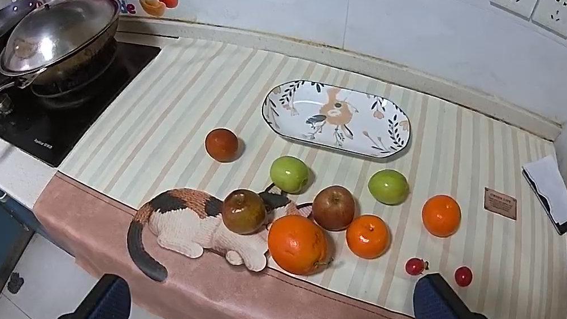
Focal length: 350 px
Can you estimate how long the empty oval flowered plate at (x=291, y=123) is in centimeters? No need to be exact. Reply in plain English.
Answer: In real life, the empty oval flowered plate at (x=291, y=123) is about 28 cm long.
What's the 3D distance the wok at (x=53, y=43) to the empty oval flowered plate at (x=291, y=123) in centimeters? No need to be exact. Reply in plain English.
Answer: From the wok at (x=53, y=43) to the empty oval flowered plate at (x=291, y=123) it is 51 cm.
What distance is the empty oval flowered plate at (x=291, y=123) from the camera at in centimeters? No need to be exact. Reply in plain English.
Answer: From where the picture was taken, the empty oval flowered plate at (x=291, y=123) is about 63 cm away.
